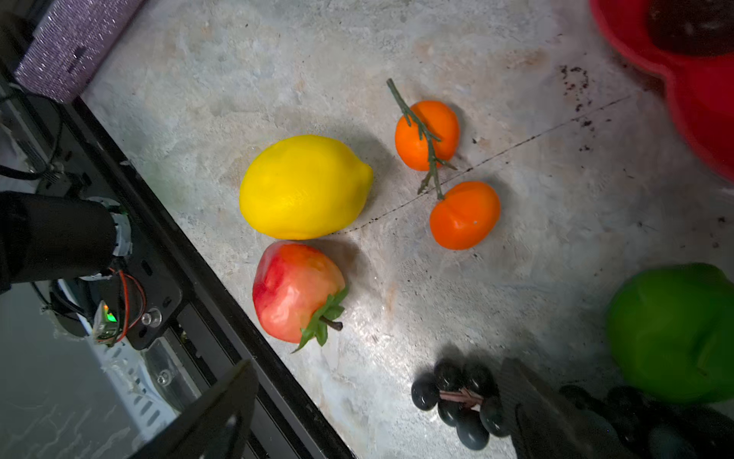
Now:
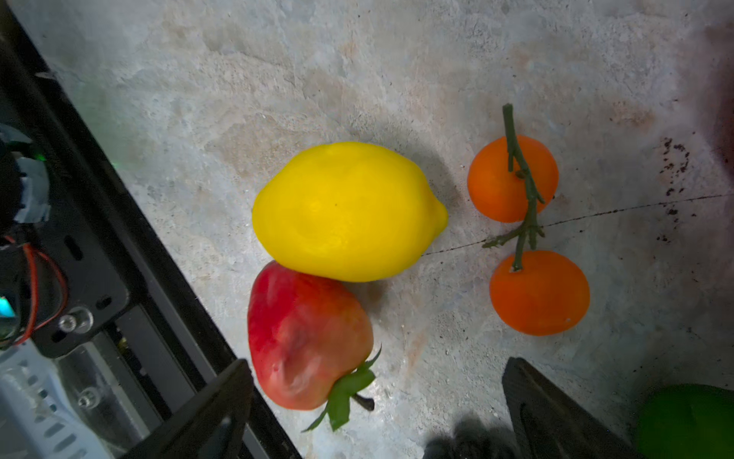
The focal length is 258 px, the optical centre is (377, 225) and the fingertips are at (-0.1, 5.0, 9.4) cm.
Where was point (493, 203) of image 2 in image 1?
[420, 159]
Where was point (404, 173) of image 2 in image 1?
[323, 144]
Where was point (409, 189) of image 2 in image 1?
[329, 153]
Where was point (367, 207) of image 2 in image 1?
[300, 171]
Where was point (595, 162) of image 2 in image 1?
[504, 104]
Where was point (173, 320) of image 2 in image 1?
[214, 311]
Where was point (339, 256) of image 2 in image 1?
[292, 214]
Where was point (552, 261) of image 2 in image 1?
[466, 184]
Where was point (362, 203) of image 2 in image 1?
[293, 169]
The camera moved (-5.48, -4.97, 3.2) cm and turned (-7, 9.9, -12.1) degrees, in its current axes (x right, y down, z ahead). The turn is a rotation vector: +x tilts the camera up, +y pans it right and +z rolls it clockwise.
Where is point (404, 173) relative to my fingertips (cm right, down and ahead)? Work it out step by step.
In image 1: (323, 144)
Lens distortion: small
Corrected for the turn = (323, 144) rotated by (7, -9.9, 12.1) degrees = (294, 87)
Parallax in x = 294 − 404 = -110 px
Pixels from centre = 294 − 377 = -83 px
Depth = (focal length × move right − pixels from centre × move ahead) ÷ parallax = (258 × (-5.48) − (-83) × 3.2) ÷ (-110) = (-1413.84 − (-265.6)) ÷ (-110) = -1148.24 ÷ (-110) = 10.4 cm
Right of the camera = (x − centre x) × depth ÷ focal length = (404 − 377) × 10.4 ÷ 258 = 1.1 cm
Down from the camera = (y − centre y) × depth ÷ focal length = (173 − 225) × 10.4 ÷ 258 = -2.1 cm
From the fingertips = (right, down, depth) − fingertips = (1.1, -2.1, 10.4) − (-0.1, 5.0, 9.4) = (1.2, -7.1, 1.0) cm
Would closing now pinch that exact spot? no
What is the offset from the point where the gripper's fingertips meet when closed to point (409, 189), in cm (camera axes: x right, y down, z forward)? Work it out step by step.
In image 1: (329, 153)
Lens distortion: small
Corrected for the turn = (329, 153) rotated by (7, -9.9, 12.1) degrees = (299, 99)
Parallax in x = 299 − 409 = -110 px
Pixels from centre = 299 − 377 = -78 px
Depth = (focal length × move right − pixels from centre × move ahead) ÷ parallax = (258 × (-5.48) − (-78) × 3.2) ÷ (-110) = (-1413.84 − (-249.6)) ÷ (-110) = -1164.24 ÷ (-110) = 10.6 cm
Right of the camera = (x − centre x) × depth ÷ focal length = (409 − 377) × 10.6 ÷ 258 = 1.3 cm
Down from the camera = (y − centre y) × depth ÷ focal length = (189 − 225) × 10.6 ÷ 258 = -1.5 cm
From the fingertips = (right, down, depth) − fingertips = (1.3, -1.5, 10.6) − (-0.1, 5.0, 9.4) = (1.4, -6.5, 1.2) cm
Would closing now pinch that exact spot? no
